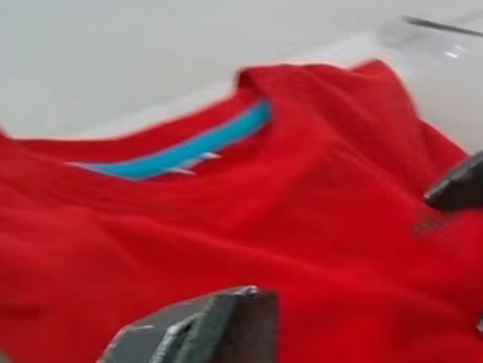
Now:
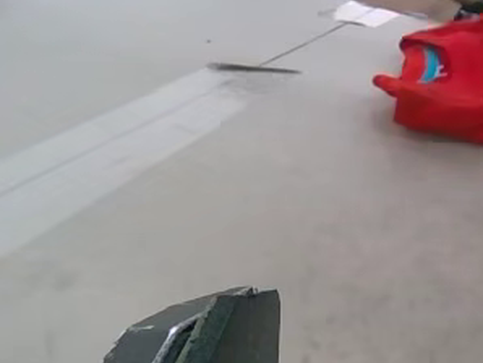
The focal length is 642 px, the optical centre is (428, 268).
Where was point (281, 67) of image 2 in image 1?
[470, 29]
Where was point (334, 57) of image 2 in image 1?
out of view
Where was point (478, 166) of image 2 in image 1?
out of view
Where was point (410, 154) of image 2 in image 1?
out of view
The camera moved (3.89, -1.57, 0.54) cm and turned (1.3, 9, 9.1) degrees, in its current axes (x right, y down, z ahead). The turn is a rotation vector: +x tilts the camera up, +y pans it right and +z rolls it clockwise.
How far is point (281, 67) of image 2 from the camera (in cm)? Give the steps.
Match in image 1: (470, 29)
Lens distortion: small
With the camera's turn undone = (470, 29) rotated by (-1.3, -9, -9.1) degrees = (332, 48)
Parallax in x = 332 - 281 = 51 px
Pixels from centre = 332 - 428 = -96 px
Depth = (focal length * move right - pixels from centre * move ahead) / parallax = (642 * 3.89 - (-96) * 0.54) / 51 = (2497.38 - (-51.84)) / 51 = 2549.22 / 51 = 50.0 cm
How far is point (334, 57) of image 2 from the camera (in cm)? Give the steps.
Match in image 1: out of view, so can't triangulate
Depth: about 55.3 cm
